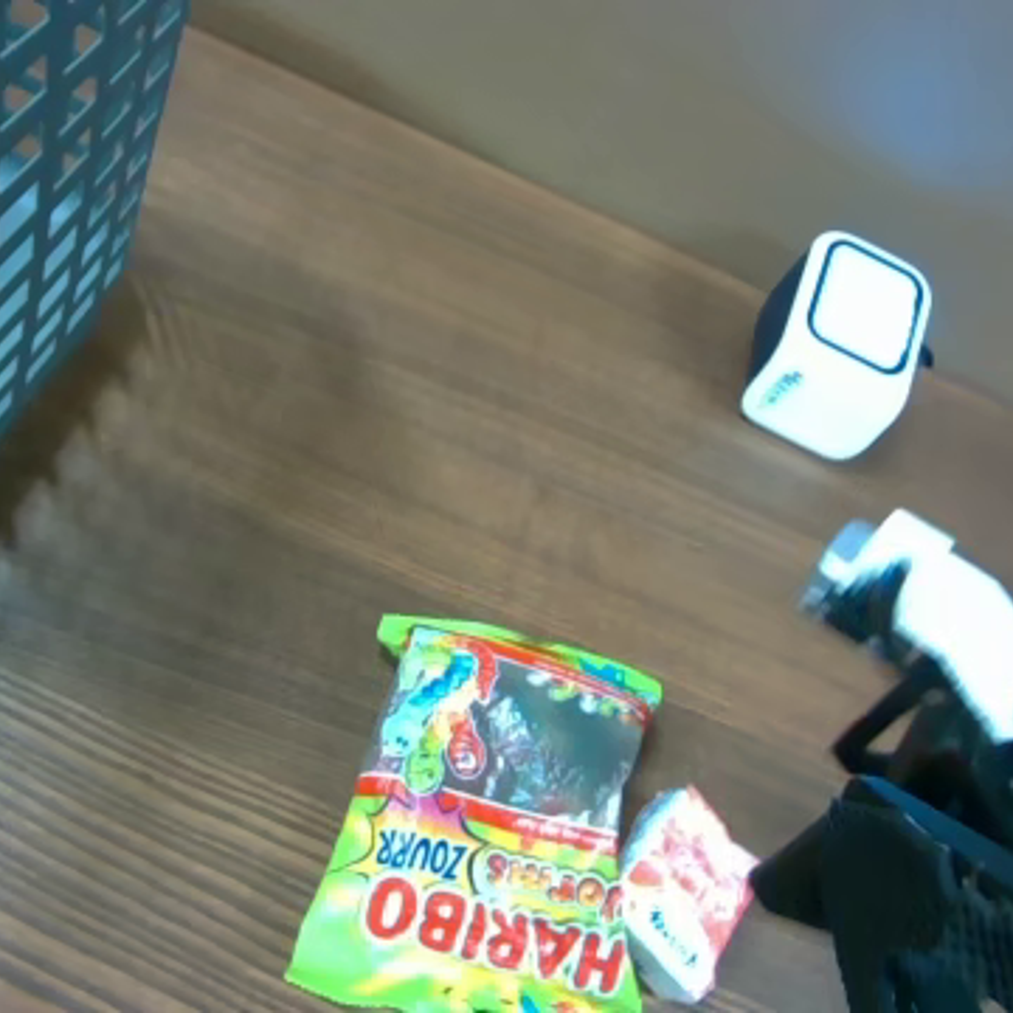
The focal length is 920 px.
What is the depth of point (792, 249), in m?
0.675
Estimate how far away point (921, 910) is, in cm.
7.9
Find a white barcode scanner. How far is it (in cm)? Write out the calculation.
Pixel: (842, 319)
Opposite edges: (794, 439), (883, 251)
Apparent size = √((883 − 794)² + (439 − 251)²) = 208 px
Real size ≈ 13.9 cm
Distance = focal length × real size / apparent size = 920 × 13.9 / 208 = 61.5 cm
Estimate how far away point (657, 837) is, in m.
0.389
